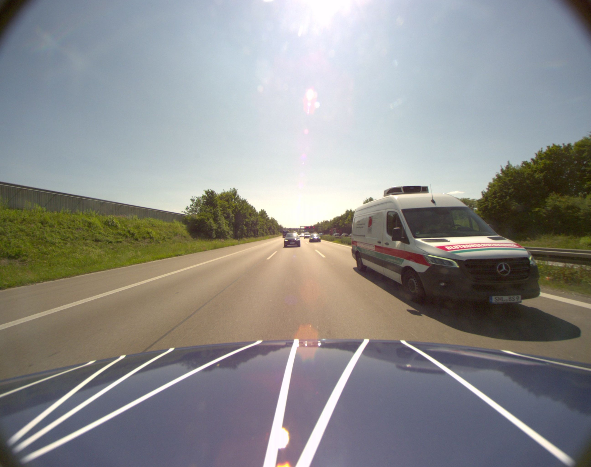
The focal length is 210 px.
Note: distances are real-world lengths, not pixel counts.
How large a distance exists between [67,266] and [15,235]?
381cm

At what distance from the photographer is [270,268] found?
10002 mm

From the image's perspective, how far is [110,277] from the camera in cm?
958

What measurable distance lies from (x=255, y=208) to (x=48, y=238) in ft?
205

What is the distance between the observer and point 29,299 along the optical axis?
6.20 metres

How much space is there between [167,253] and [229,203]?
33.2 meters

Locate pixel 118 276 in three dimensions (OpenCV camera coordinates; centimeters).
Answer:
(-834, 189, 973)

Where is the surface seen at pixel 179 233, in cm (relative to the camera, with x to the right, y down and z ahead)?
(-1629, -38, 2887)

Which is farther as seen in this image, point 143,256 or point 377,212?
point 143,256

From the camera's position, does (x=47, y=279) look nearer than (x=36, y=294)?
No

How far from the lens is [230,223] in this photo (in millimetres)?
45185

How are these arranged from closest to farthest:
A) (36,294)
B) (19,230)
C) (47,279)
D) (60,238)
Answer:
(36,294)
(47,279)
(19,230)
(60,238)

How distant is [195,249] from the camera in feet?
77.2

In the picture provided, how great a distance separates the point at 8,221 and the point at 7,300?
36.4 feet

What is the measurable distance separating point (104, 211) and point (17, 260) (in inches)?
440

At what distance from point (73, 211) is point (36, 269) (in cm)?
996

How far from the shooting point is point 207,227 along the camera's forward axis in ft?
111

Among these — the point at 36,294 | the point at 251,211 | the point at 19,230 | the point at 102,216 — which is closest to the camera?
the point at 36,294

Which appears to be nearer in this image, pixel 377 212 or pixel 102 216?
pixel 377 212

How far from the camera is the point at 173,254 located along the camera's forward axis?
17.6 meters

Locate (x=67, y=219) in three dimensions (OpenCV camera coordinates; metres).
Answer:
(-17.23, -1.23, 15.58)

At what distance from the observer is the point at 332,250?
60.1ft

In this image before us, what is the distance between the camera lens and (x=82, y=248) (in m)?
14.2
